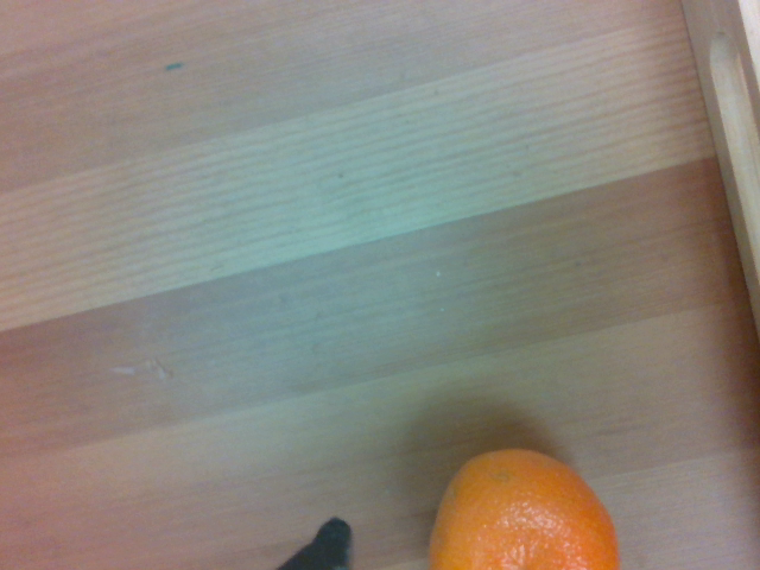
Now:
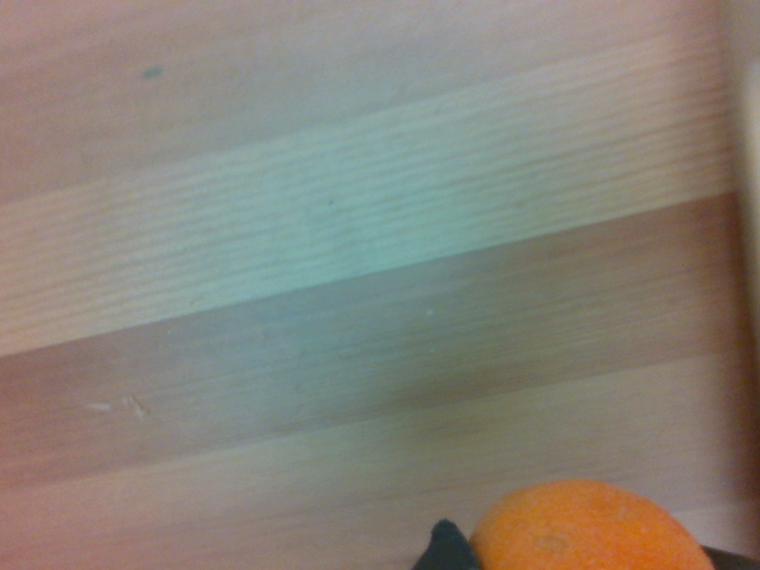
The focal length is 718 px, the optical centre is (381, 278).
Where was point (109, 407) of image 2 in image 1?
[135, 372]
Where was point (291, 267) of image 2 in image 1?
[307, 235]
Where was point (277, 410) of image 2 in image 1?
[294, 370]
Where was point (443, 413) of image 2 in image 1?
[450, 369]
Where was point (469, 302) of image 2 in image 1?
[473, 264]
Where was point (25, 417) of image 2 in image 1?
[54, 383]
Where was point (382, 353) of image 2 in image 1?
[393, 313]
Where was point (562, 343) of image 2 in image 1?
[559, 300]
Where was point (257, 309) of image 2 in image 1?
[275, 275]
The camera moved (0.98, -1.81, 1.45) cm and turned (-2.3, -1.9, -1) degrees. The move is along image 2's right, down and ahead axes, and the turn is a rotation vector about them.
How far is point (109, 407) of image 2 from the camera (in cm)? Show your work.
Same point in image 1: (135, 372)
Lens distortion: small
Corrected for the turn = (135, 372) rotated by (2.3, 1.9, 1) degrees = (161, 338)
Parallax in y = 338 - 407 = -69 px
Pixels from centre = 338 - 278 = 60 px
Depth = (focal length × move down - pixels from centre × move ahead) / parallax = (718 × (-1.81) - 60 × 1.45) / (-69) = (-1299.58 - 87) / (-69) = -1386.58 / (-69) = 20.1 cm
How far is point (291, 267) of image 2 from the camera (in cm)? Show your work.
Same point in image 1: (307, 235)
Lens distortion: small
Corrected for the turn = (307, 235) rotated by (2.3, 1.9, 1) degrees = (332, 205)
Parallax in y = 205 - 267 = -62 px
Pixels from centre = 205 - 278 = -73 px
Depth = (focal length × move down - pixels from centre × move ahead) / parallax = (718 × (-1.81) - (-73) × 1.45) / (-62) = (-1299.58 - (-105.85)) / (-62) = -1193.73 / (-62) = 19.3 cm
